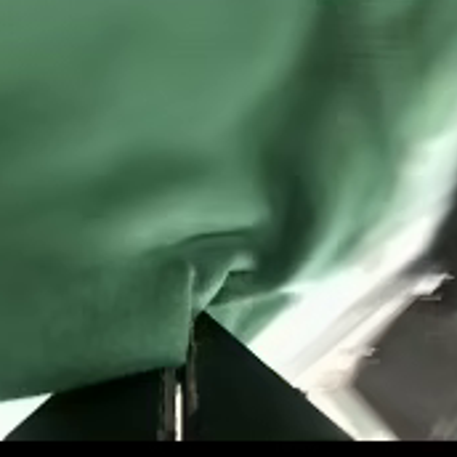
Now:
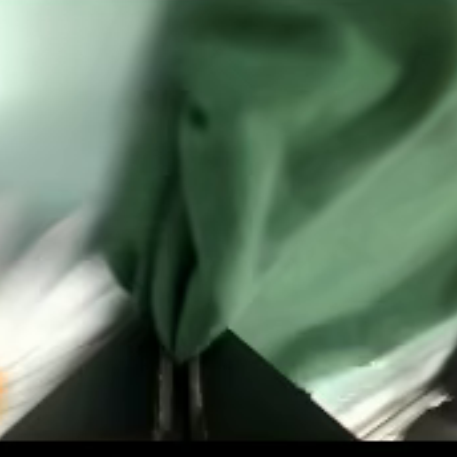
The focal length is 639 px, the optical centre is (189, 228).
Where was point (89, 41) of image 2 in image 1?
out of view
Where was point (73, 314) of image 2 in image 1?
out of view
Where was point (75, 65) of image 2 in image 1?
out of view
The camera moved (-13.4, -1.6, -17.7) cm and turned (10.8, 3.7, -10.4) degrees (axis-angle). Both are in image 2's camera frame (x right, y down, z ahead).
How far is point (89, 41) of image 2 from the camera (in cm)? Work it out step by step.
Same point in image 1: out of view, so can't triangulate
Estimated depth ~ 13.0 cm
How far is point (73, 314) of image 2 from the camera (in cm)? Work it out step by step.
Same point in image 1: out of view, so can't triangulate
Estimated depth ~ 18.5 cm
